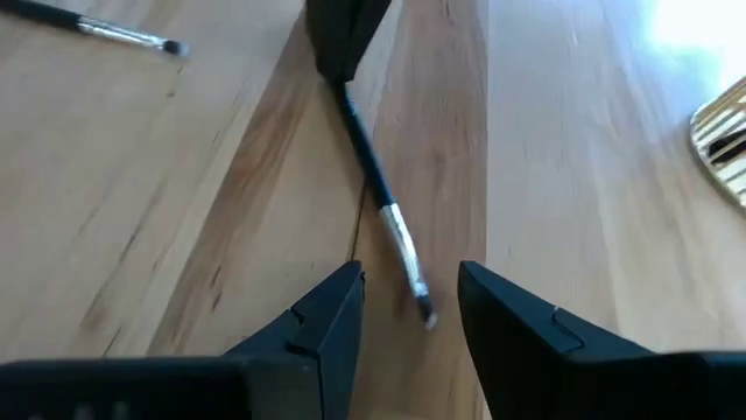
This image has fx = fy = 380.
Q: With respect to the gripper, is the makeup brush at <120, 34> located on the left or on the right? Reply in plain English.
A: Relative to the end effector, the makeup brush at <120, 34> falls on the left.
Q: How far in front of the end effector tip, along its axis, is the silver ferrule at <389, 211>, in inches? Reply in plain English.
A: Along the tool axis, the silver ferrule at <389, 211> sits beyond the tool tip by 0.5 in.
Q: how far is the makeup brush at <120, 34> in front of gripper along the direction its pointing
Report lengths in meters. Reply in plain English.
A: The approach depth from the fingertips to the makeup brush at <120, 34> is about 0.047 m.
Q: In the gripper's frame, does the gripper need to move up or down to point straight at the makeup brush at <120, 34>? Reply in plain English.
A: For pointing at the makeup brush at <120, 34>, the required vertical shift in the gripper's own frame is up.
